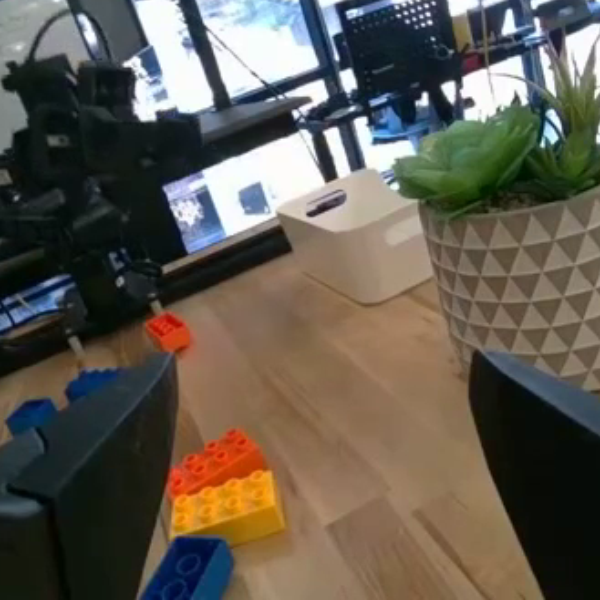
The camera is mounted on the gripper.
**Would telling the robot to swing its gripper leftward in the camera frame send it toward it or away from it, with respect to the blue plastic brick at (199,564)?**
Toward it.

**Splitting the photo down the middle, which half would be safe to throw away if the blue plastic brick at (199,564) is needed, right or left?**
Right.

